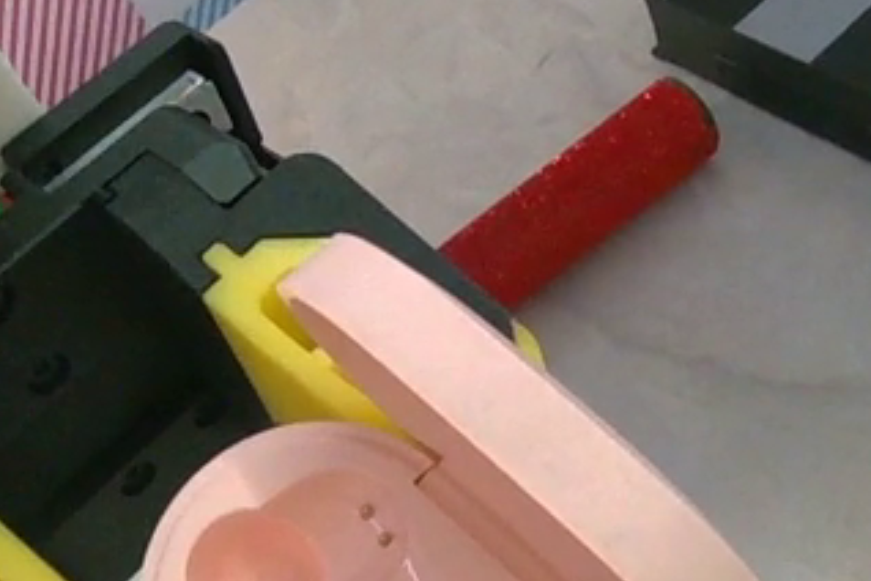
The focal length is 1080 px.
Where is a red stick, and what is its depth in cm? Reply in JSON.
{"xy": [598, 179], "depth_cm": 43.1}
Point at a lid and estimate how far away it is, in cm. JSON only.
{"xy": [557, 494], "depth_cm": 8.3}
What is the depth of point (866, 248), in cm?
40.7
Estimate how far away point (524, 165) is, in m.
0.497
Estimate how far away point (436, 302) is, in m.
0.090
